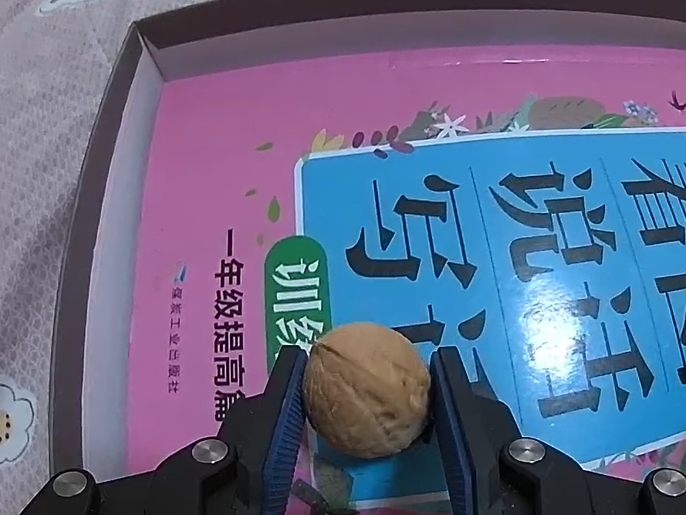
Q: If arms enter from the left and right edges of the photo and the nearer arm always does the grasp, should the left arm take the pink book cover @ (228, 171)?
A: yes
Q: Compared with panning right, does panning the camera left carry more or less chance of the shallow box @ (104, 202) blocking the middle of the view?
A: more
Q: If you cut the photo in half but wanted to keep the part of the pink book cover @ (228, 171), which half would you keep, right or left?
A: left
